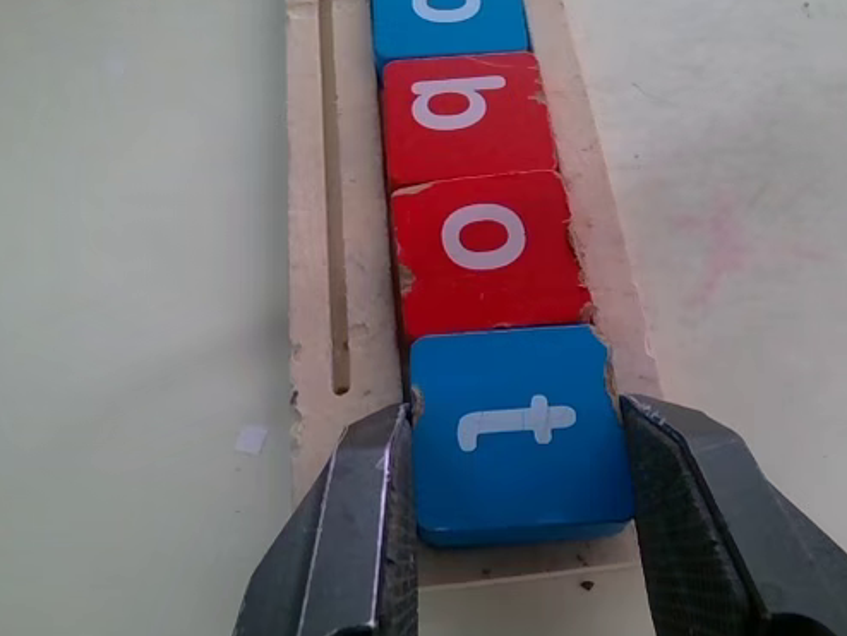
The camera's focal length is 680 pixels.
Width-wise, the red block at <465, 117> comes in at 1.2 in.
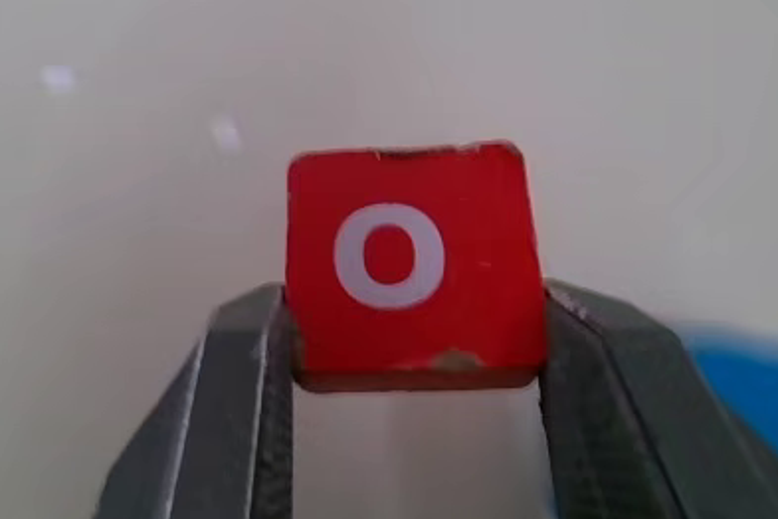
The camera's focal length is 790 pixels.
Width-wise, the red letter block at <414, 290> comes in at 1.2 in.
